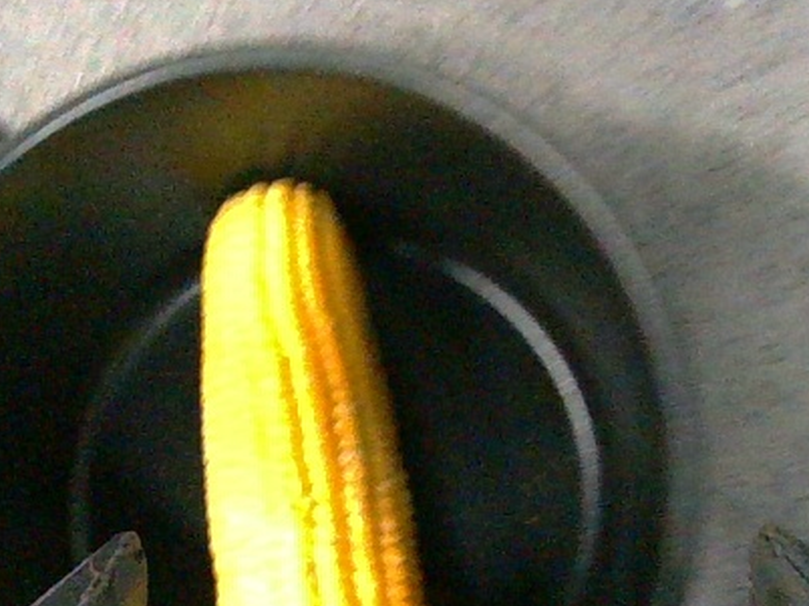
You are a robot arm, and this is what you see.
<question>gripper pushed 14 cm where it points... still short of the pot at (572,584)? (Y/N)</question>
<answer>N</answer>
<question>Lateral shift needed to align the end effector with the pot in centimetres?</question>
<answer>right by 4.1 cm</answer>
<question>My hand camera: how far up or down to the pot from my aim in centimetres?</question>
<answer>down by 8.0 cm</answer>
